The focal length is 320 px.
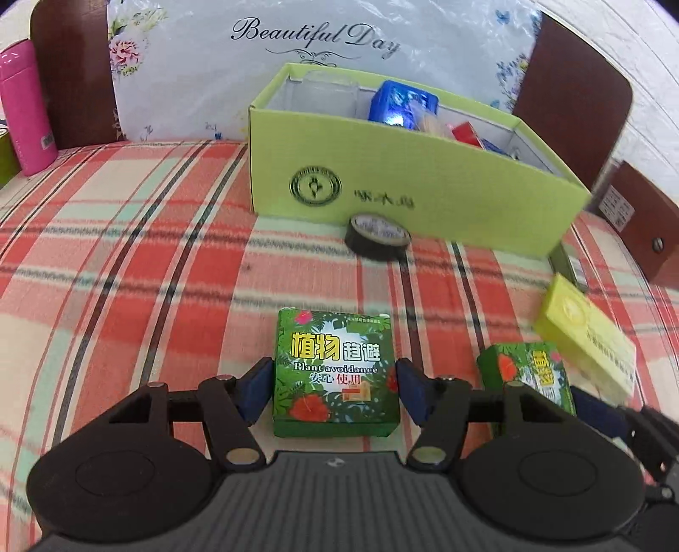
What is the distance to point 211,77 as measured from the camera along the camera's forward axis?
26.8 cm

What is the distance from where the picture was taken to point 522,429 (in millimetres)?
61

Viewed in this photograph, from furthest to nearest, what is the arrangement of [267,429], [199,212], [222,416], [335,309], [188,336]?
[199,212] → [335,309] → [188,336] → [267,429] → [222,416]

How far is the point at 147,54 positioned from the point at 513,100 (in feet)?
1.392

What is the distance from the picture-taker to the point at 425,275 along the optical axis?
0.729 ft

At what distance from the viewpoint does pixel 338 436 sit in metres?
0.135

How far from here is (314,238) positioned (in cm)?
22.6

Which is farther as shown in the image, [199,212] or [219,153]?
[219,153]

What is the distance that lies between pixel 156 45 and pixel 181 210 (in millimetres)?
213

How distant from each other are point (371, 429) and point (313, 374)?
3.6cm

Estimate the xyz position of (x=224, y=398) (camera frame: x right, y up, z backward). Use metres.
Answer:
(-0.033, -0.033, -0.086)

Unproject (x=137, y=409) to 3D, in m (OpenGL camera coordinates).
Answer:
(-0.058, -0.036, -0.074)

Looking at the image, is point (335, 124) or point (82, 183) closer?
point (335, 124)

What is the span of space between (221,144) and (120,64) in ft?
0.571

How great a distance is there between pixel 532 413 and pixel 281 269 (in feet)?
0.549

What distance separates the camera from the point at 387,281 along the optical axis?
0.697ft

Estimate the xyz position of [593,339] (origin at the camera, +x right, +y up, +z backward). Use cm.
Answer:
(20.8, -4.1, -18.8)

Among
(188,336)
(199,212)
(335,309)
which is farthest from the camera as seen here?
(199,212)

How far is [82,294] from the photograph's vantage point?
0.165 m

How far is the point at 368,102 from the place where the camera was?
29.3 cm

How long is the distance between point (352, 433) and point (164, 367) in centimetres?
10.5

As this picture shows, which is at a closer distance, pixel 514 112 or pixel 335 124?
pixel 335 124

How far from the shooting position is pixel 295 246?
0.219 meters
